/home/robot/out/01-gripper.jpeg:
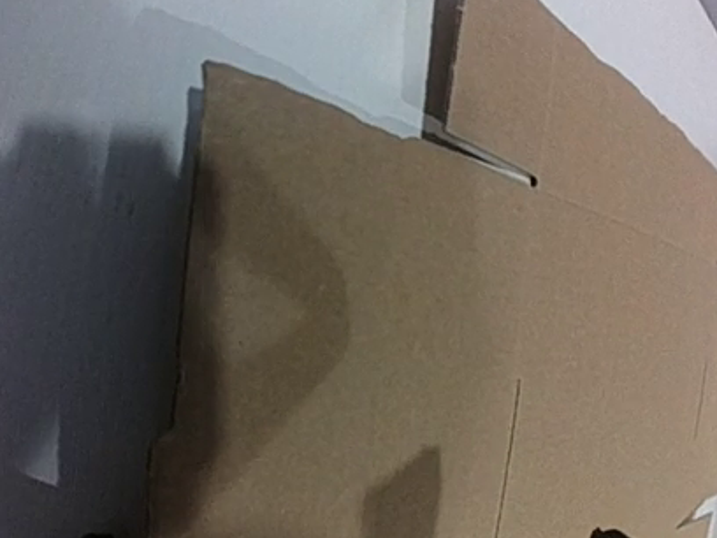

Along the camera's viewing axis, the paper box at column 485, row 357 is 0.16 m out.
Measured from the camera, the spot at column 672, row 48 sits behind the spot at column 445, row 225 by 0.16 m.
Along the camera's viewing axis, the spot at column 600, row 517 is 0.24 m out.
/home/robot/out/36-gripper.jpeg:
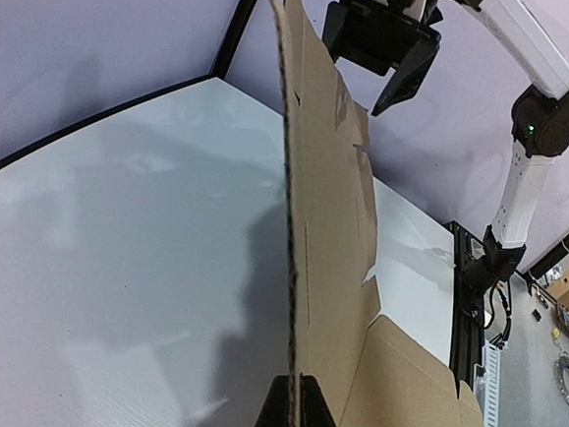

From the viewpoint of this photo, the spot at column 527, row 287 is 0.73 m away.
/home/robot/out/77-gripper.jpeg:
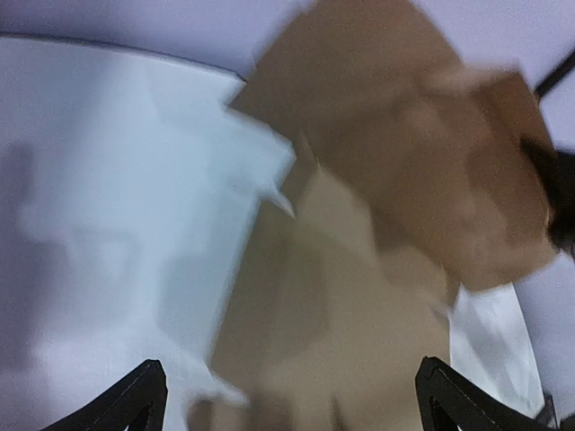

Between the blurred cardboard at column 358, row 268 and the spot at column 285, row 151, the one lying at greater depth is the spot at column 285, row 151.
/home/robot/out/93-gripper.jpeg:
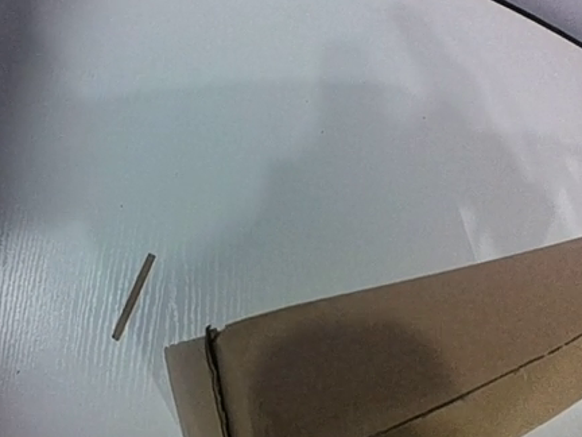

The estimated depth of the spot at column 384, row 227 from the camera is 0.35 m.
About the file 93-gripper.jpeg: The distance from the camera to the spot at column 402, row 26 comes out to 0.42 m.
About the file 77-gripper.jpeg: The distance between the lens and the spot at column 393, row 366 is 0.32 m.
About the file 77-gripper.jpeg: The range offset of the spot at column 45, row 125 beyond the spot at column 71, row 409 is 0.11 m.
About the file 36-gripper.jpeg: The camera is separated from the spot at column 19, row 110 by 0.37 m.
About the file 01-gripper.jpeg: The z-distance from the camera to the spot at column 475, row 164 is 0.16 m.
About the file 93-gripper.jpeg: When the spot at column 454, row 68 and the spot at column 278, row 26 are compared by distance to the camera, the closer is the spot at column 278, row 26.
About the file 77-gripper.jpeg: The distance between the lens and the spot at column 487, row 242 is 0.33 m.
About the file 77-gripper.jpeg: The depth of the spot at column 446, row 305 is 0.42 m.
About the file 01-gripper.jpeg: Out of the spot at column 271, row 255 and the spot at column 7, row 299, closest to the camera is the spot at column 7, row 299.
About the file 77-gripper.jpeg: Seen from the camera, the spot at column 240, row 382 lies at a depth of 0.24 m.
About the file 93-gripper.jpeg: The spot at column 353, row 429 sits 0.09 m from the camera.
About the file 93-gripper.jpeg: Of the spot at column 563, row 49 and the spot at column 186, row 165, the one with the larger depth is the spot at column 563, row 49.
